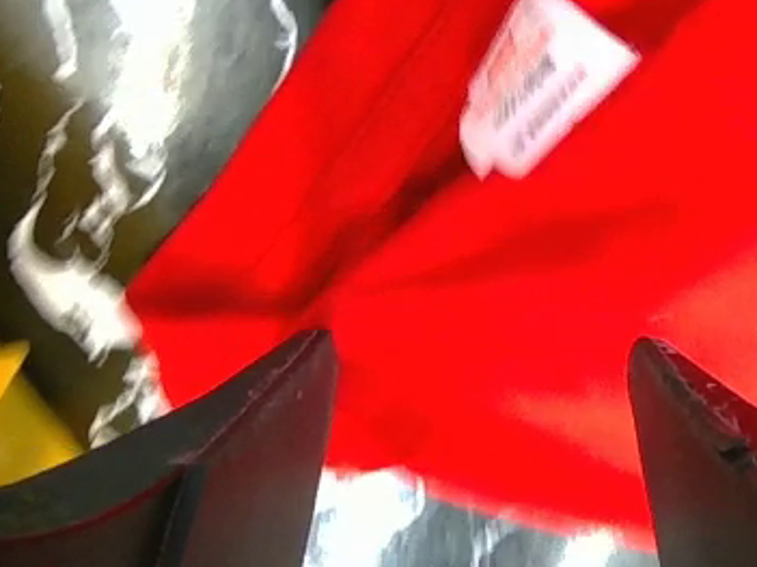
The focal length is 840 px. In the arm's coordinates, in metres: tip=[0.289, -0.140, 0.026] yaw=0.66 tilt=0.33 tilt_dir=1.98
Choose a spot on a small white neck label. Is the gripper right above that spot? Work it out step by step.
Small white neck label: at (553, 65)
Spot straight below the gripper: (475, 318)
Error right in the image ≈ 0.012 m
Error up in the image ≈ 0.050 m
Image right, in the arm's axes = (cos(yaw), sin(yaw)) = (cos(0.66), sin(0.66)) = (0.790, 0.613)
Image up, in the arm's axes = (-sin(yaw), cos(yaw)) = (-0.613, 0.790)
Move = error right × image right + error up × image up = 0.012 × (0.790, 0.613) + 0.050 × (-0.613, 0.790) = (-0.021, 0.047) m
Goal = tip + move = (0.289, -0.140) + (-0.021, 0.047) = (0.268, -0.093) m
Distance to move = √((-0.021)² + 0.047²) = 0.051 m
Lined up (within 0.02 m)? 0.051 ≥ 0.02, so no
